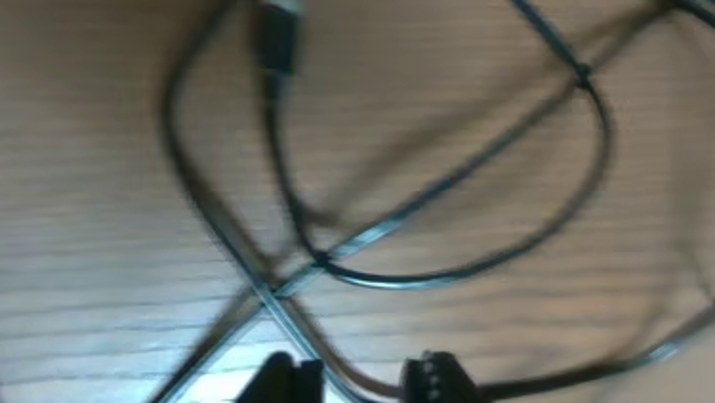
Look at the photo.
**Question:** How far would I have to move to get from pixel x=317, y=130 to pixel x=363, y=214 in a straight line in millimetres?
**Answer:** 34 mm

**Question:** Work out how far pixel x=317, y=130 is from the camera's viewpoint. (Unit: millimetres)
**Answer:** 213 mm

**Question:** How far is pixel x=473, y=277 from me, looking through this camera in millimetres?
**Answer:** 233 mm

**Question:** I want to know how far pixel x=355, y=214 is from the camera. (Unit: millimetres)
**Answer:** 219 mm

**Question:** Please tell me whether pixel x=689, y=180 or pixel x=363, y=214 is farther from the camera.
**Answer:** pixel x=689, y=180

